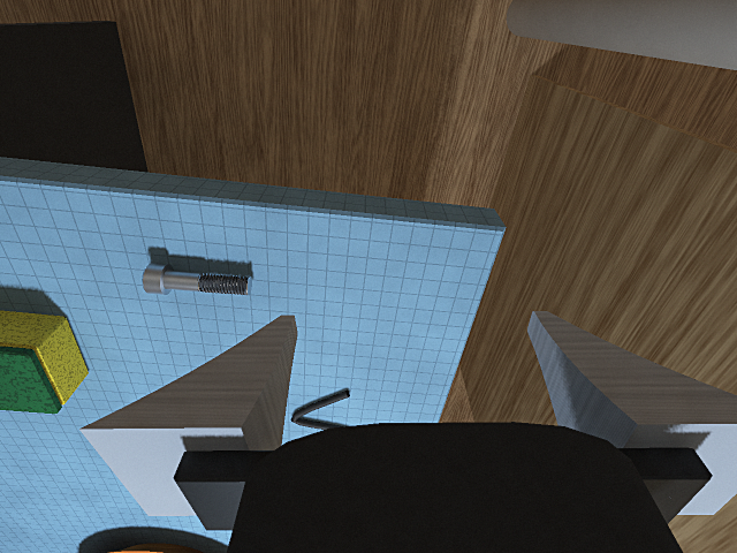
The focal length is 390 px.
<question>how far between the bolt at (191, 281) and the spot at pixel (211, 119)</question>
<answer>97.7 centimetres</answer>
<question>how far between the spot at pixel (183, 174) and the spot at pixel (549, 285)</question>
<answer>102.4 centimetres</answer>
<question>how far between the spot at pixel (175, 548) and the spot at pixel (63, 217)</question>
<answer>41.7 centimetres</answer>
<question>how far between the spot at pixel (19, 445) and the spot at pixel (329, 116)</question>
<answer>93.0 centimetres</answer>
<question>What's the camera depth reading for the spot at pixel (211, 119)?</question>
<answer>104.5 centimetres</answer>
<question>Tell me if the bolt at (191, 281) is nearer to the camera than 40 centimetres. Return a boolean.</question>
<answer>True</answer>
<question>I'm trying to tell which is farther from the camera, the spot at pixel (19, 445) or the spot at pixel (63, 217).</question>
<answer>The spot at pixel (19, 445)</answer>
